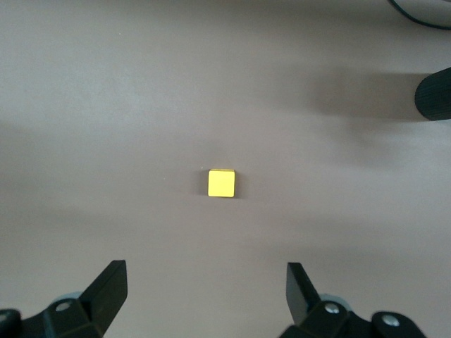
From the fingertips, the distance to the yellow block comes to 0.366 metres.
